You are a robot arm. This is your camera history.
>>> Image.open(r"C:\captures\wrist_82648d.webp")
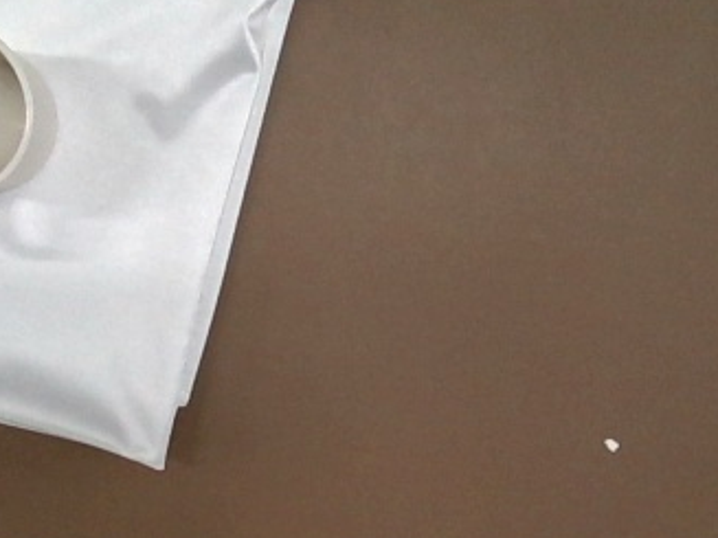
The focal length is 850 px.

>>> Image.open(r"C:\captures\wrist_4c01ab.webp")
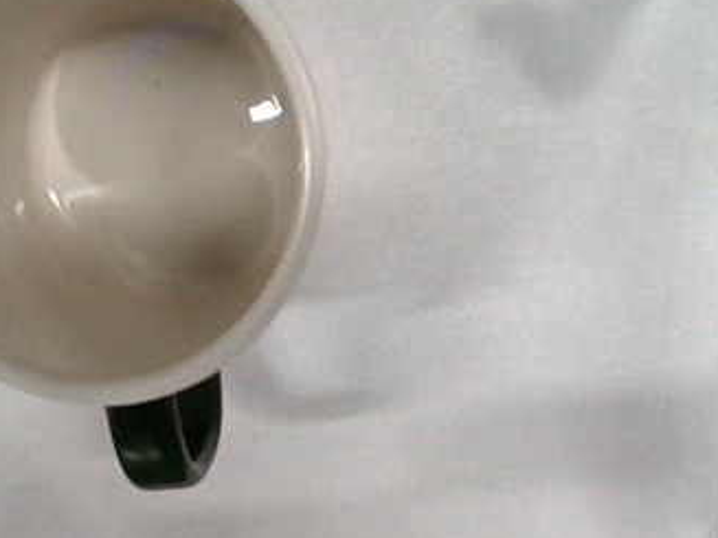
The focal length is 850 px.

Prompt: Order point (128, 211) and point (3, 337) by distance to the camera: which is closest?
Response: Point (3, 337)

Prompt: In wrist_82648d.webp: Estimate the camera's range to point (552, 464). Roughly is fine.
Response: 586mm

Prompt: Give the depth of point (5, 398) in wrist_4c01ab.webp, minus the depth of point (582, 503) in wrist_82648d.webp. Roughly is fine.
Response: -337mm

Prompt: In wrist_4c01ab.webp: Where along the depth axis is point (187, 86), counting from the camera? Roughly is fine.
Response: 242mm

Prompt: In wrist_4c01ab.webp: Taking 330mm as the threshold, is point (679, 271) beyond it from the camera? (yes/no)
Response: No

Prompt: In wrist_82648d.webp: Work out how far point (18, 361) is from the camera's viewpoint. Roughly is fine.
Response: 528mm

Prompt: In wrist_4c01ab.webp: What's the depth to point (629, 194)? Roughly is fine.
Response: 242mm

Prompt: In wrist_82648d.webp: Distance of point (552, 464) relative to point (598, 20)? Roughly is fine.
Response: 289mm

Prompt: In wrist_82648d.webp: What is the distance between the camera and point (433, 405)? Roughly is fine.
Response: 573mm

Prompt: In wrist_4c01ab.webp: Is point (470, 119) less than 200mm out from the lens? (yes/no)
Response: No

